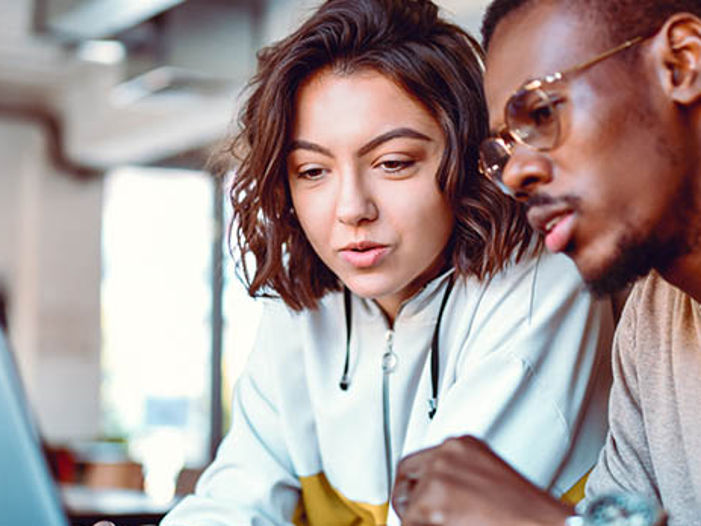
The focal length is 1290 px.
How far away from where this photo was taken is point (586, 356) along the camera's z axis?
1.46 m

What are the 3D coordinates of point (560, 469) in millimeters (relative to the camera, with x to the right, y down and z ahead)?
(233, 228, 1417)

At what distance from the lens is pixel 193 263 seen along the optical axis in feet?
33.3

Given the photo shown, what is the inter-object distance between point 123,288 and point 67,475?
3823mm

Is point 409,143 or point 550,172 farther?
point 409,143

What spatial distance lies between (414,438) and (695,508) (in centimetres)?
40

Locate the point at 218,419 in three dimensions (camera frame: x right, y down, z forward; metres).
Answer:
(-0.86, 1.02, 8.41)

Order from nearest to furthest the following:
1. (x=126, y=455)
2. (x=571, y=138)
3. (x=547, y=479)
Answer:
(x=571, y=138)
(x=547, y=479)
(x=126, y=455)

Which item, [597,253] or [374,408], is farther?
[374,408]

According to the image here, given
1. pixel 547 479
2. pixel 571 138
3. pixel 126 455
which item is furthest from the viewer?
pixel 126 455

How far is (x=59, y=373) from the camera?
9348mm

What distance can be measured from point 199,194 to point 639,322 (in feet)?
29.6

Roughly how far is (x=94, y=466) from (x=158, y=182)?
5500 mm

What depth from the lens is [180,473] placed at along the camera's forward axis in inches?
107

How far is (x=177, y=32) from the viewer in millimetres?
6529

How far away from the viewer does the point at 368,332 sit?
1606 mm

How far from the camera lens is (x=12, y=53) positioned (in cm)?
826

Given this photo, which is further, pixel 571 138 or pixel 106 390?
pixel 106 390

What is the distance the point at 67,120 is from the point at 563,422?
27.5ft

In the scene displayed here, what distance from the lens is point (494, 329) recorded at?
1451mm

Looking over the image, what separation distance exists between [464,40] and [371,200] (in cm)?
26

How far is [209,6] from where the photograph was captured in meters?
6.69

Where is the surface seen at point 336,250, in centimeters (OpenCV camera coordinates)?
(-2, -1, 151)
